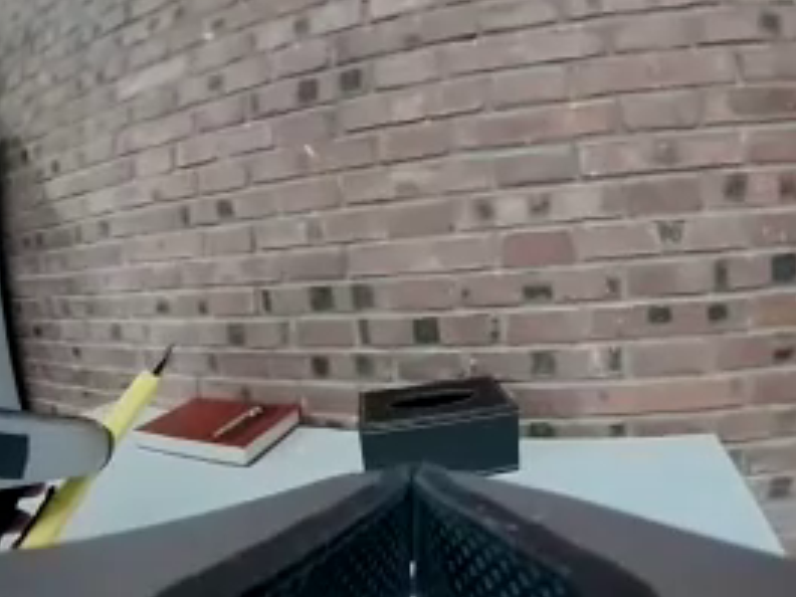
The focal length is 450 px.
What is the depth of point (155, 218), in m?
0.823
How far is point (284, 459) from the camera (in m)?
0.627
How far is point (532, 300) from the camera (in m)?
0.640
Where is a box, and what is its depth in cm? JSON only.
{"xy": [459, 426], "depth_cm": 52.9}
